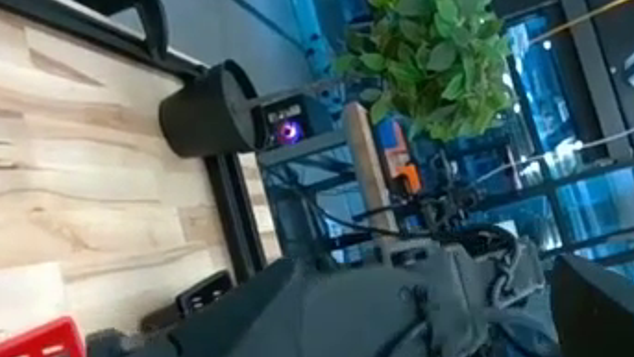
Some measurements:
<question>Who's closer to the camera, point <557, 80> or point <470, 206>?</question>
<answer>point <470, 206></answer>
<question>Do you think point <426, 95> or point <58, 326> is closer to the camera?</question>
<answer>point <58, 326></answer>
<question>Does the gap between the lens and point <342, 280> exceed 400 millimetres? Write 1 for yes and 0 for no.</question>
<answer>0</answer>
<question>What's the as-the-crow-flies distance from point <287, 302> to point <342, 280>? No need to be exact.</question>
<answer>162 millimetres</answer>
